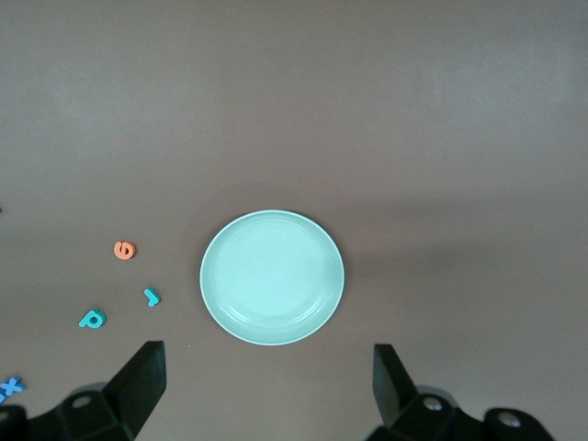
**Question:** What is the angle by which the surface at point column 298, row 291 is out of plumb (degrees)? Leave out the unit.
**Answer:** 89

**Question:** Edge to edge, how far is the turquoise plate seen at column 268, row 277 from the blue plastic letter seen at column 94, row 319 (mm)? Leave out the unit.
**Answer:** 150

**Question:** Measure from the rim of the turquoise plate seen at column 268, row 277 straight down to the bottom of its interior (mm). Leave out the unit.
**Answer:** 21

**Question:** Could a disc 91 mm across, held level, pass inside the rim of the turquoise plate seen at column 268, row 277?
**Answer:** yes

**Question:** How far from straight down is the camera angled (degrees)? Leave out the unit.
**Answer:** 13

